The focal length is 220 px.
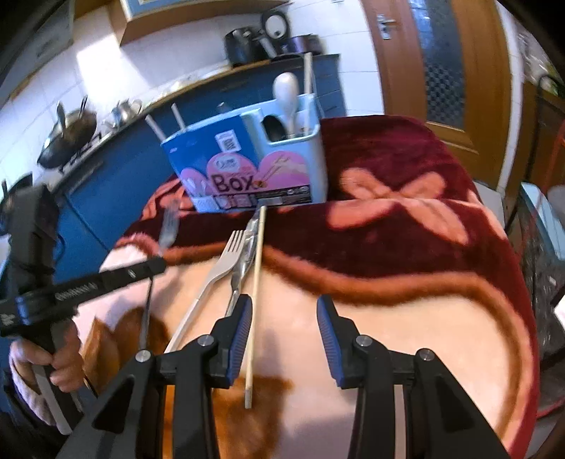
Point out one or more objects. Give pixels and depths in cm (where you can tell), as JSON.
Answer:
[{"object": "box", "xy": [261, 166], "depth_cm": 21.1}, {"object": "chopstick", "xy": [255, 293]}, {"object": "wooden door", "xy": [441, 64]}, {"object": "white spoon", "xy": [287, 95], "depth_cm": 19.9}]

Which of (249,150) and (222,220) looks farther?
(222,220)

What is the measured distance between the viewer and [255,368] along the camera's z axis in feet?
0.429

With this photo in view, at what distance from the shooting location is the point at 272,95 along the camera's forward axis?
0.843 meters

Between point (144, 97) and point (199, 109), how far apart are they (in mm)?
553

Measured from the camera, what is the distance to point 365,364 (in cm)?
6.6

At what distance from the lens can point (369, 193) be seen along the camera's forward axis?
0.815ft

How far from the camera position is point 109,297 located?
0.229 metres

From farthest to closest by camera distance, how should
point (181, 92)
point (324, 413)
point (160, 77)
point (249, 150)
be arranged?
point (160, 77)
point (181, 92)
point (249, 150)
point (324, 413)

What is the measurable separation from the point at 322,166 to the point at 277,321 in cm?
17.4

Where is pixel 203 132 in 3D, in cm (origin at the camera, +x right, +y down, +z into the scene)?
(-8.1, -11.4, 18.9)

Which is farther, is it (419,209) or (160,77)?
(160,77)

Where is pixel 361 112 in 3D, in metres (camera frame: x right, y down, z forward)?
(0.552, -0.940, 1.251)

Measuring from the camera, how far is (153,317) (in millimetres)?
185

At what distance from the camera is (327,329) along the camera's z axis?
0.093m

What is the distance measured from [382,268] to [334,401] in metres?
0.104

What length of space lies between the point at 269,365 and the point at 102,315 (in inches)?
9.95

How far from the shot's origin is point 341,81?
3.769 feet
